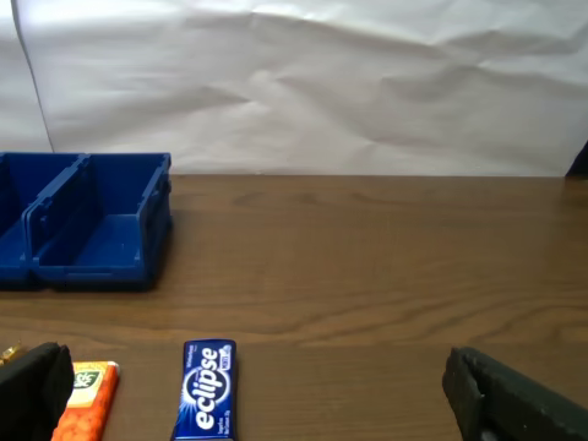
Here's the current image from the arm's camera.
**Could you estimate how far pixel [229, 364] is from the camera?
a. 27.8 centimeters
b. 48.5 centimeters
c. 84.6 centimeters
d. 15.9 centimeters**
a.

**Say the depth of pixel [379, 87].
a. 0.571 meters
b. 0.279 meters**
a.

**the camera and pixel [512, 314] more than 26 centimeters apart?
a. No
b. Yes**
b.

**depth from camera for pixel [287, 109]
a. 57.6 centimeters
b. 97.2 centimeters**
a.

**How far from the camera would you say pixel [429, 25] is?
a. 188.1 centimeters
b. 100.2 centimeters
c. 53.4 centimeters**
c.

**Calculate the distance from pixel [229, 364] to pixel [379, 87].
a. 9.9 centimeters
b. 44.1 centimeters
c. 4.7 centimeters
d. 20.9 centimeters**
b.

